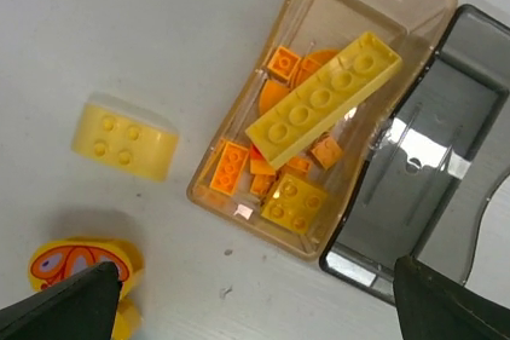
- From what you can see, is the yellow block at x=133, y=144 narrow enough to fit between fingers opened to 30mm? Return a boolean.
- false
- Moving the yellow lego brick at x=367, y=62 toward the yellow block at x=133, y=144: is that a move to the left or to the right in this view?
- left
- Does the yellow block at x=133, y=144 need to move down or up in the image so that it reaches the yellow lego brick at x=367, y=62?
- up
